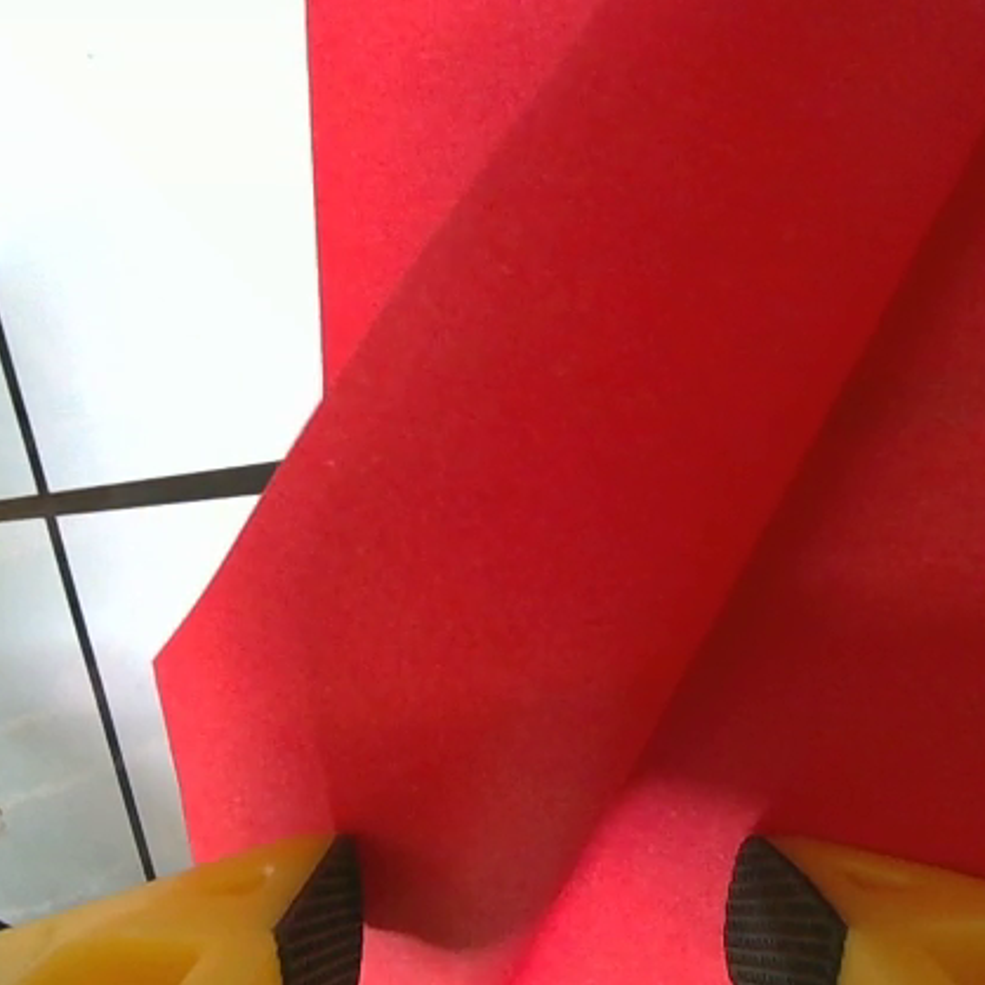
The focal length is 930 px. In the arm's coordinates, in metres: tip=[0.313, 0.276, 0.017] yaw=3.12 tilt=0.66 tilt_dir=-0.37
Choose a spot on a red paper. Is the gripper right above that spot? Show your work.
Red paper: pixel (776, 430)
Going straight down, the gripper lands at: (559, 876)
Gap right in the picture ≈ 0.020 m
Gap up in the picture ≈ 0.045 m
Picture right, in the arm's axes = (cos(yaw), sin(yaw)) = (cos(3.12), sin(3.12)) = (-1.000, 0.022)
Picture up, in the arm's axes = (-sin(yaw), cos(yaw)) = (-0.022, -1.000)
Move = gap right × picture right + gap up × picture up = 0.020 × (-1.000, 0.022) + 0.045 × (-0.022, -1.000) = (-0.021, -0.045) m
Target = tip + move = (0.313, 0.276) + (-0.021, -0.045) = (0.292, 0.231) m
Length of the move = √((-0.021)² + (-0.045)²) = 0.050 m
Lined up (within 0.02 m)? 0.050 ≥ 0.02, so no
